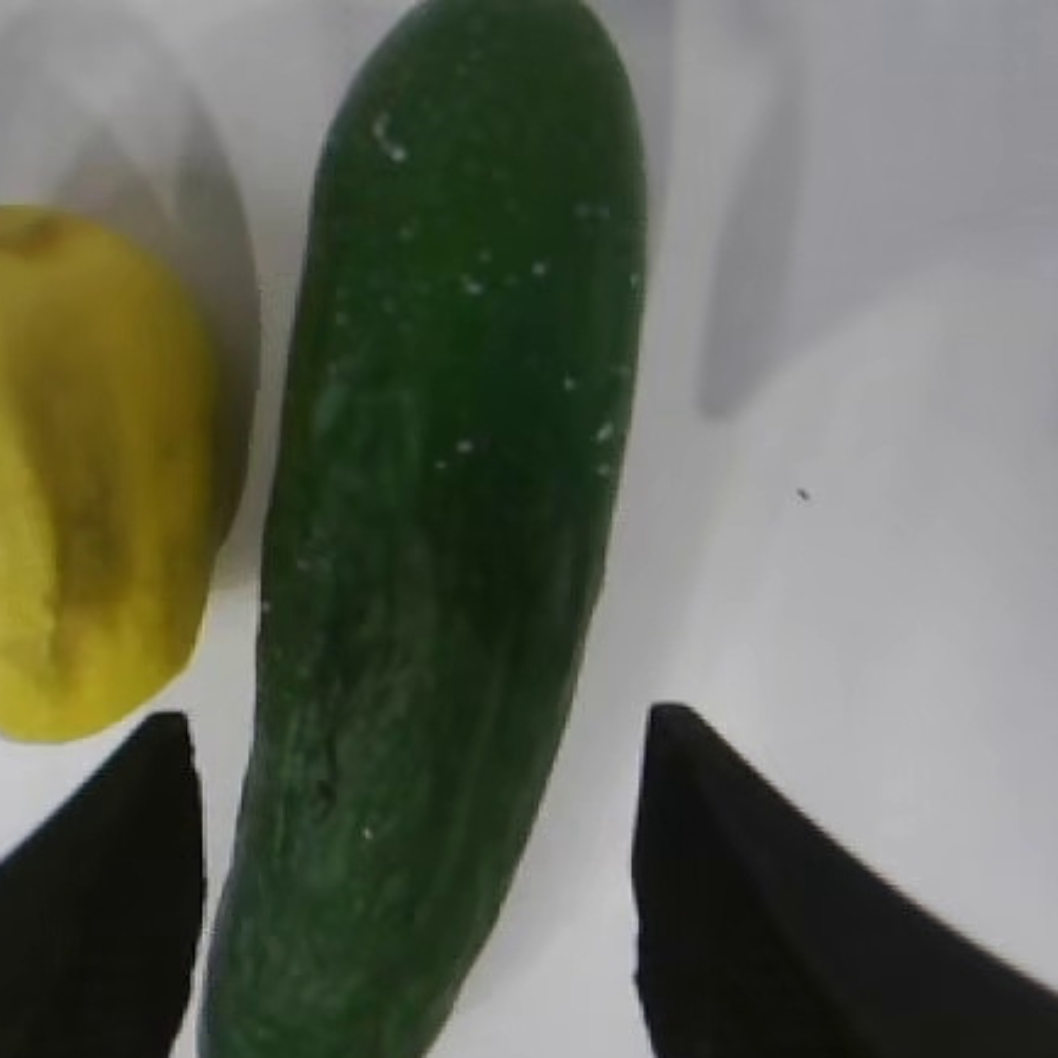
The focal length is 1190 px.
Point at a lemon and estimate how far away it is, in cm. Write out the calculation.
Location: (32, 364)
Edge pixels: (31, 208), (31, 739)
Size in pixels = 739 − 208 = 531 px
True size ≈ 7.5 cm
Depth = focal length × true size ÷ size in pixels = 1190 × 7.5 ÷ 531 = 16.8 cm
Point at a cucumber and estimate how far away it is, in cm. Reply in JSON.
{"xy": [459, 376], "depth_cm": 13.8}
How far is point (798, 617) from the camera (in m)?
0.18
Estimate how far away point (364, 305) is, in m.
0.14
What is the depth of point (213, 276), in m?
0.19
